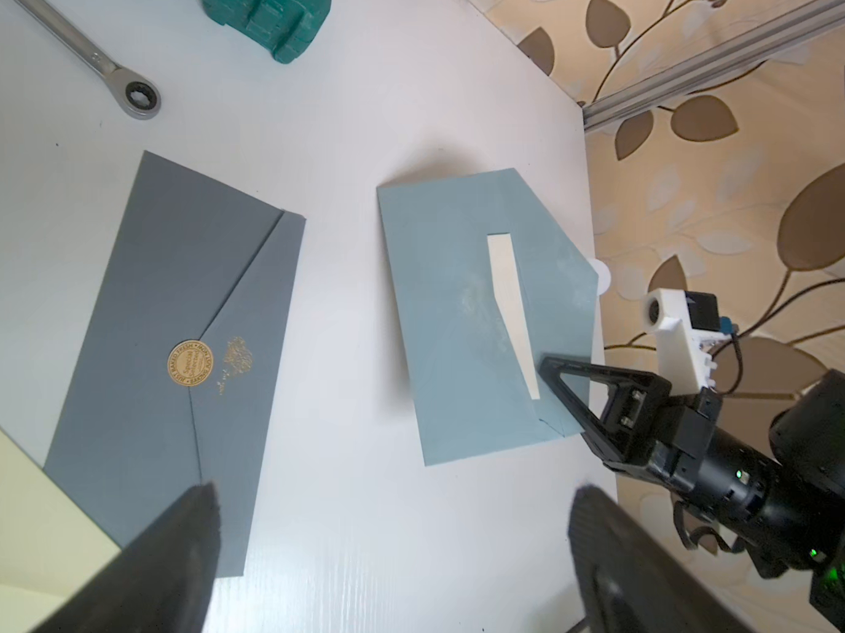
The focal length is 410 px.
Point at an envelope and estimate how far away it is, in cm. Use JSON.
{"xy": [198, 277], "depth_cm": 25.7}
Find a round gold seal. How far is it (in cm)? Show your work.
Pixel: (190, 361)
Opposite edges: (171, 353), (210, 373)
Span in the image = sqrt((210 - 171)**2 + (373 - 353)**2) = 44 px
True span ~ 2.5 cm
Distance = focal length * true span / span in the image = 410 * 2.5 / 44 = 23.3 cm
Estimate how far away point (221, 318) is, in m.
0.262
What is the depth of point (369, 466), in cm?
31.8
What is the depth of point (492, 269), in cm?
35.2
